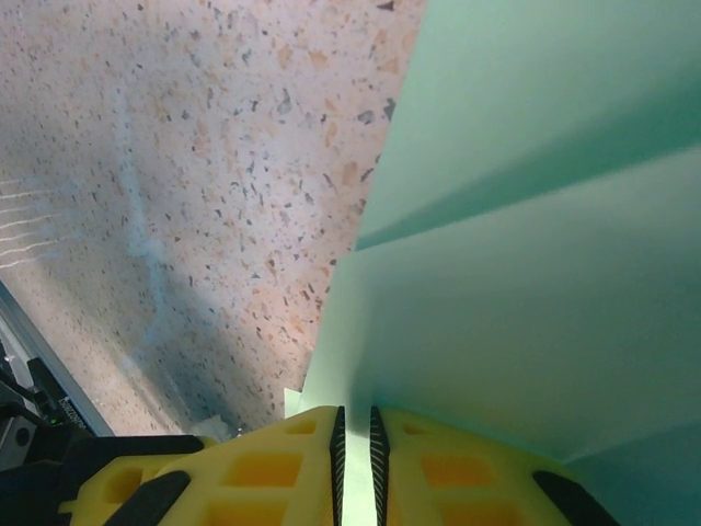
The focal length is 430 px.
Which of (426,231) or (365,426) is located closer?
(426,231)

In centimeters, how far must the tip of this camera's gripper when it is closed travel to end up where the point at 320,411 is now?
1.3

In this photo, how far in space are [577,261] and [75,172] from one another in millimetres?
201

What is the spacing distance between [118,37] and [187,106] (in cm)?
3.7

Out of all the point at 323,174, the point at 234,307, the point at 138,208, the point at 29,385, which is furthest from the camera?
the point at 29,385

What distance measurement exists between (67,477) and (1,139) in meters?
0.22

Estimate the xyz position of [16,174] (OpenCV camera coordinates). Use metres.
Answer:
(-0.200, -0.055, 0.253)

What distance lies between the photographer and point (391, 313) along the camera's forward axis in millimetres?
81

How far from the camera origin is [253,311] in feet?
0.40

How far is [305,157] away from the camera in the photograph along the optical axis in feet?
0.29

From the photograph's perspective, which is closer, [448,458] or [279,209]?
[448,458]

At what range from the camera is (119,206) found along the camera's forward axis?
6.39 inches

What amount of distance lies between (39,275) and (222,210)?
264 millimetres

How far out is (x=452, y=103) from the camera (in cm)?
6.2

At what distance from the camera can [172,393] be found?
190 mm

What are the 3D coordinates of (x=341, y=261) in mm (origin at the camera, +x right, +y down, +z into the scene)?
(-2, -1, 90)

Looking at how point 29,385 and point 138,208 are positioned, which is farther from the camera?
point 29,385

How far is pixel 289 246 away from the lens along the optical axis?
0.331 ft

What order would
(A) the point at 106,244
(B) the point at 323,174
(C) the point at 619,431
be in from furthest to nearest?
1. (A) the point at 106,244
2. (B) the point at 323,174
3. (C) the point at 619,431

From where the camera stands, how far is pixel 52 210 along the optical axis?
227 millimetres

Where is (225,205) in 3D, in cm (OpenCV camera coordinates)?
(-3.4, -1.6, 11.4)

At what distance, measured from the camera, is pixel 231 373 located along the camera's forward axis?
5.64 inches

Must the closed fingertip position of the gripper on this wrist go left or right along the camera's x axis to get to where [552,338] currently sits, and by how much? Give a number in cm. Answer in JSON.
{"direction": "right", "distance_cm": 2.7}

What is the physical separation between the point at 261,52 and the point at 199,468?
0.08 metres

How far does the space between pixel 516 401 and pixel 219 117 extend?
0.09m

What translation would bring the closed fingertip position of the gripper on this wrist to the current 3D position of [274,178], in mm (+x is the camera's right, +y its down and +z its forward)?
(-19, -55, 4)

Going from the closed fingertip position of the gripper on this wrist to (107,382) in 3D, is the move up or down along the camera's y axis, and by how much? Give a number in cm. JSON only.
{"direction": "down", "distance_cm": 3.8}
